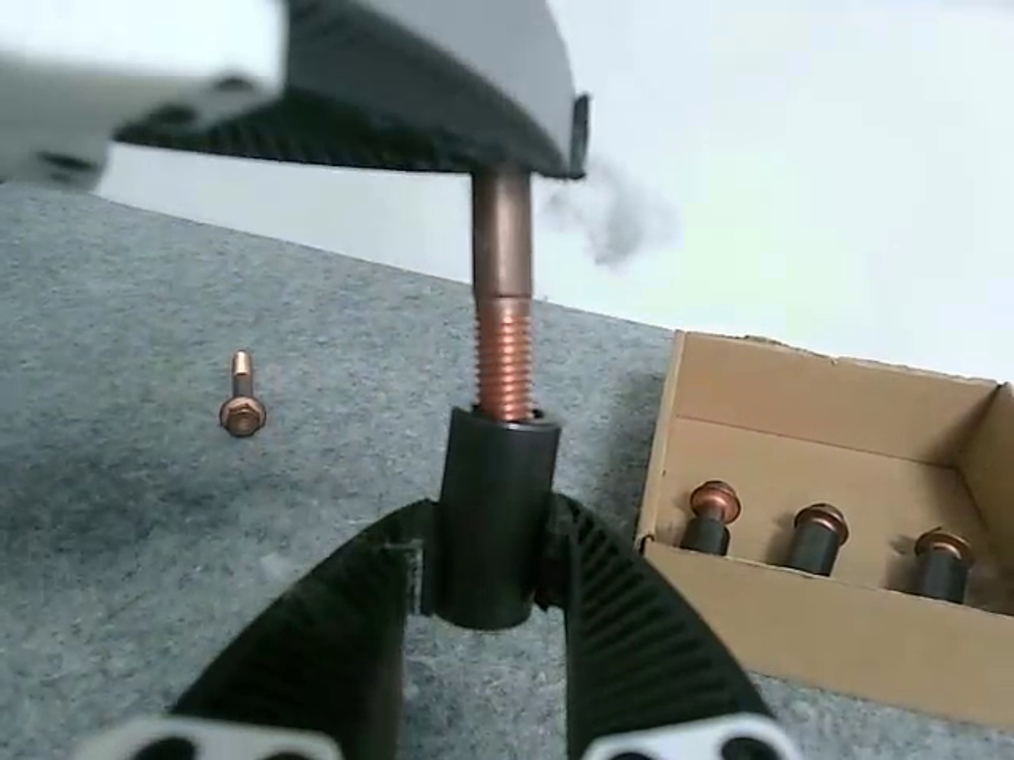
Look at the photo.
where is the copper bolt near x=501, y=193 relative to the camera? answer as x, y, z in mm, using x right, y down, z forward.
-4, -30, 115
